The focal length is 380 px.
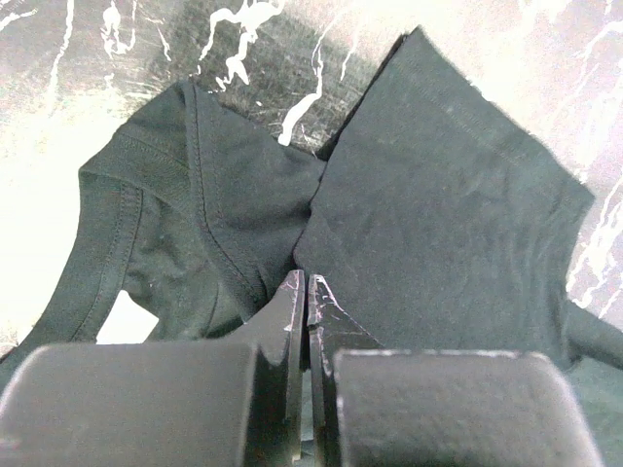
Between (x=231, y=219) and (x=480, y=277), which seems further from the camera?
(x=480, y=277)

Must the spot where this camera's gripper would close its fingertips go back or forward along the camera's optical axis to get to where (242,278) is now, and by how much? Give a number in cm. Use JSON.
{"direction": "forward", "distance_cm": 2.8}

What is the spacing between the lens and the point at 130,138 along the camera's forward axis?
174mm

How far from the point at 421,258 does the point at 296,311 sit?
0.476 feet

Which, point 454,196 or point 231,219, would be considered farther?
point 454,196

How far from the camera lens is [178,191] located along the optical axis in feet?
0.612

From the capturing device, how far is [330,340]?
0.269 feet

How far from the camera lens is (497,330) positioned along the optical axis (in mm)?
262

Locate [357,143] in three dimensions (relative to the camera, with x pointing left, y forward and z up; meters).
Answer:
(-0.025, 0.210, 0.052)

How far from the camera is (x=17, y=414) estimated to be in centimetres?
3.1

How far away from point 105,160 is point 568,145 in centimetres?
27.6

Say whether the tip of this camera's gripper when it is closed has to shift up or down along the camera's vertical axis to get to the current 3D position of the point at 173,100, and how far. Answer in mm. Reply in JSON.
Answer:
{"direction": "up", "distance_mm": 82}

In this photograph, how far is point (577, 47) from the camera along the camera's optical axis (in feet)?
0.756

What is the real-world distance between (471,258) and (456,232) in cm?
2.2

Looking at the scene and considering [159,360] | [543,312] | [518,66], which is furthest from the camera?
[543,312]

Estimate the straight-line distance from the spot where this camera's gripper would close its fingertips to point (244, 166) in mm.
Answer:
68

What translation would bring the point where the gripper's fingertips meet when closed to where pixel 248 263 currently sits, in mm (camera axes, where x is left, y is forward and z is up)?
(29, 32, 7)

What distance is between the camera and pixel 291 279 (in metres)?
0.137

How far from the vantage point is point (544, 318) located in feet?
0.897

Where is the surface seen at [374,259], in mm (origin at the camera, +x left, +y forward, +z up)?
(-36, 223, -13)

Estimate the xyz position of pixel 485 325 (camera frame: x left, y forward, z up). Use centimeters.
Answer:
(-11.8, 25.8, -6.0)

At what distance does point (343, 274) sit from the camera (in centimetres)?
21.5

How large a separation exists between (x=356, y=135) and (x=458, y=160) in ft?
0.221

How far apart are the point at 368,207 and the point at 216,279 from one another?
0.093 m

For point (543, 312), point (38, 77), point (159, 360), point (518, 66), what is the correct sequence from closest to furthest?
point (159, 360)
point (38, 77)
point (518, 66)
point (543, 312)

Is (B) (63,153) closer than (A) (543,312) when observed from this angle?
Yes

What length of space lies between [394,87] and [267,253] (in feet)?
0.377
